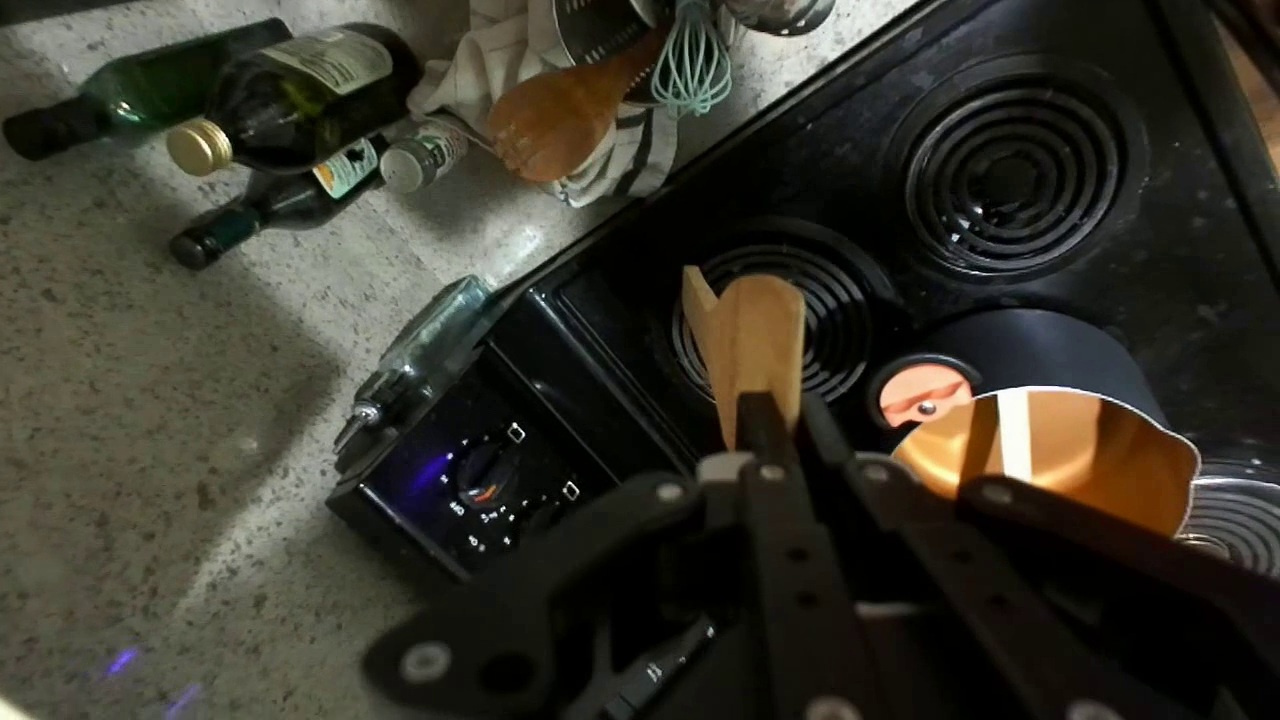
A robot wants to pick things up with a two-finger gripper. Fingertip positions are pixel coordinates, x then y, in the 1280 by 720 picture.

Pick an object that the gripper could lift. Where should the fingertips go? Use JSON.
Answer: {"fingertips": [[1097, 405], [1146, 370]]}

